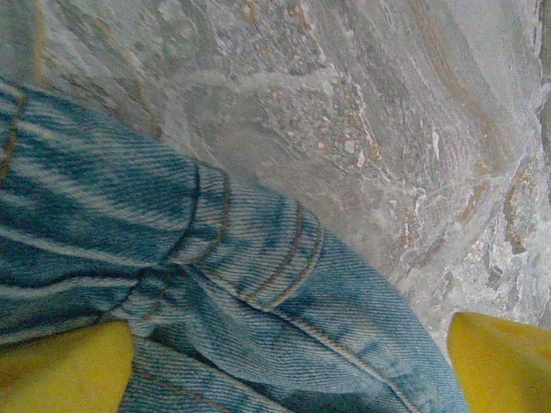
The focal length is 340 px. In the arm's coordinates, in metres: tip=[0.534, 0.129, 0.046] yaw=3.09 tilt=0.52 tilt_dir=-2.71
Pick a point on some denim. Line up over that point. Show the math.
Denim: at (253, 313)
Going straight down, the gripper lands at: (269, 317)
Offset right in the image ≈ -0.005 m
Offset up in the image ≈ 0.001 m
Image right, in the arm's axes = (cos(yaw), sin(yaw)) = (cos(3.09), sin(3.09)) = (-0.999, 0.052)
Image up, in the arm's axes = (-sin(yaw), cos(yaw)) = (-0.052, -0.999)
Move = offset right × image right + offset up × image up = -0.005 × (-0.999, 0.052) + 0.001 × (-0.052, -0.999) = (0.005, -0.001) m
New position = tip + move = (0.534, 0.129) + (0.005, -0.001) = (0.539, 0.128) m
Length of the move = √(0.005² + (-0.001)²) = 0.005 m
Lined up already (within 0.02 m)? 0.005 < 0.02, so yes
